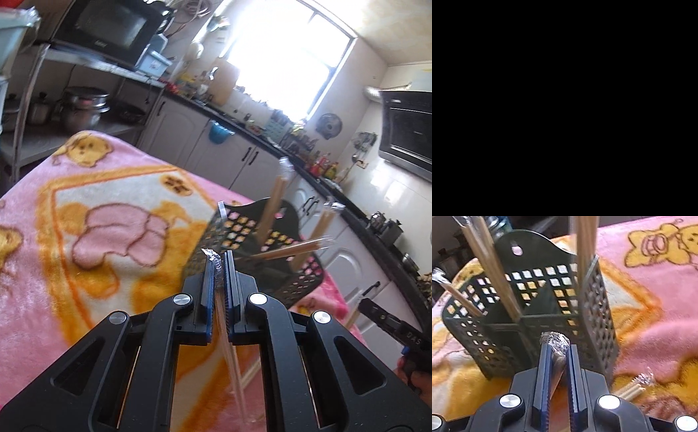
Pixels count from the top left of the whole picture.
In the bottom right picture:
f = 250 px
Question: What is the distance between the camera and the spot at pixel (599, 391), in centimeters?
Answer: 9.0 cm, roughly.

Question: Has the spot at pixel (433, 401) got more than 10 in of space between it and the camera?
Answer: yes

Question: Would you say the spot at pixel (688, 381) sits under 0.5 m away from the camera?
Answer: yes

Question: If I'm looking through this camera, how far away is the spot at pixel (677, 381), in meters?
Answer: I'd say 0.235 m.

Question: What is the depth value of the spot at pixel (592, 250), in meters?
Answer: Close to 0.224 m.

